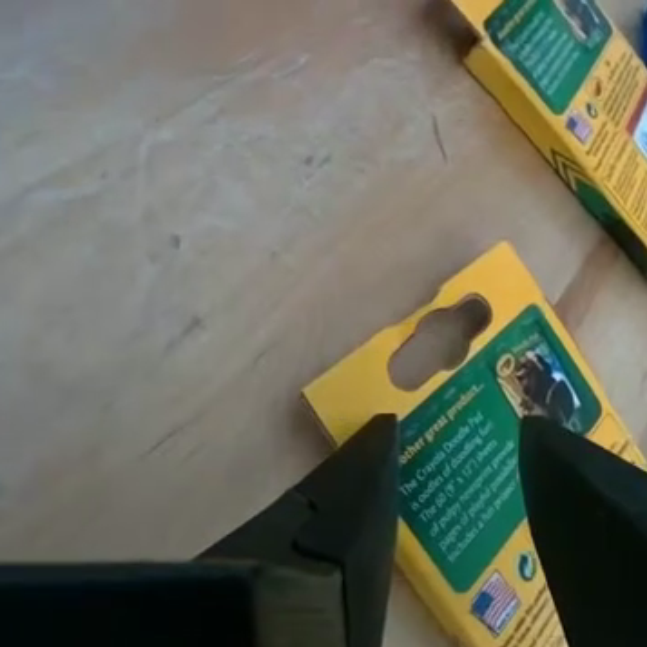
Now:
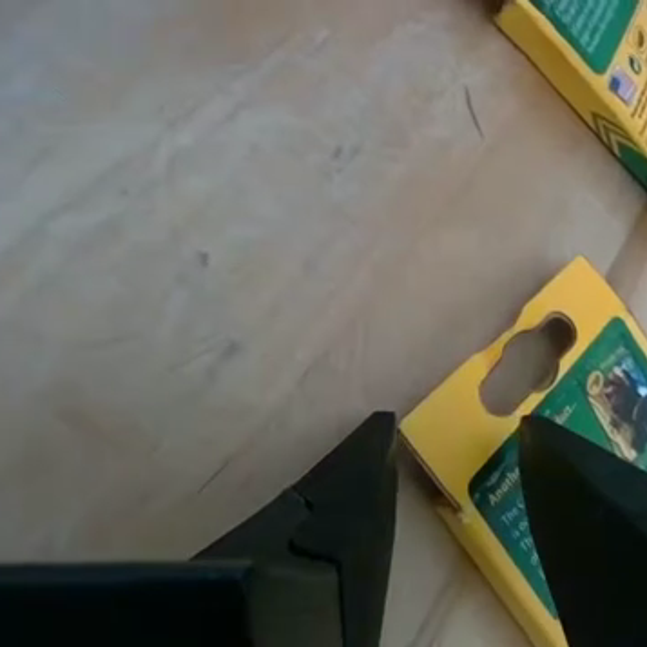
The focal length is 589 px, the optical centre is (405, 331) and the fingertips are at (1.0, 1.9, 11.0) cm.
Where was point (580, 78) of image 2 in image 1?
[540, 116]
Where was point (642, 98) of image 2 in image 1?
[597, 139]
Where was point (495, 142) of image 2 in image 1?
[458, 167]
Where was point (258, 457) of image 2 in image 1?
[209, 427]
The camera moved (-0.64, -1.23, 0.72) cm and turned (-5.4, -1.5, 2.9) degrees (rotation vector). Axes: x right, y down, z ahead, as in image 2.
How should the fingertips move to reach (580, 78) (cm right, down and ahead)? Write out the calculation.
In image 1: (540, 116)
Lens distortion: small
With the camera's turn undone = (540, 116) rotated by (5.4, 1.5, -2.9) degrees = (549, 42)
Parallax in y = 42 - 78 = -36 px
Pixels from centre = 42 - 331 = -289 px
Depth = (focal length · move down - pixels from centre · move ahead) / parallax = (589 · (-1.23) - (-289) · 0.72) / (-36) = (-724.47 - (-208.08)) / (-36) = -516.39 / (-36) = 14.3 cm
Right of the camera = (x - centre x) · depth / focal length = (580 - 405) · 14.3 / 589 = 4.2 cm
Down from the camera = (y - centre y) · depth / focal length = (78 - 331) · 14.3 / 589 = -6.1 cm
Offset = (right, down, depth) - fingertips = (4.2, -6.1, 14.3) - (1.0, 1.9, 11.0) = (3.2, -8.0, 3.3) cm
If I closed now, would that point be between the fingertips? no
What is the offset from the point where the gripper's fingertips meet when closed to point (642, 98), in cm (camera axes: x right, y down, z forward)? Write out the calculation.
In image 1: (597, 139)
Lens distortion: small
With the camera's turn undone = (597, 139) rotated by (5.4, 1.5, -2.9) degrees = (610, 63)
Parallax in y = 63 - 98 = -35 px
Pixels from centre = 63 - 331 = -268 px
Depth = (focal length · move down - pixels from centre · move ahead) / parallax = (589 · (-1.23) - (-268) · 0.72) / (-35) = (-724.47 - (-192.96)) / (-35) = -531.51 / (-35) = 15.2 cm
Right of the camera = (x - centre x) · depth / focal length = (642 - 405) · 15.2 / 589 = 6.1 cm
Down from the camera = (y - centre y) · depth / focal length = (98 - 331) · 15.2 / 589 = -6.0 cm
Offset = (right, down, depth) - fingertips = (6.1, -6.0, 15.2) - (1.0, 1.9, 11.0) = (5.1, -7.9, 4.2) cm
If I closed now, would that point be between the fingertips? no
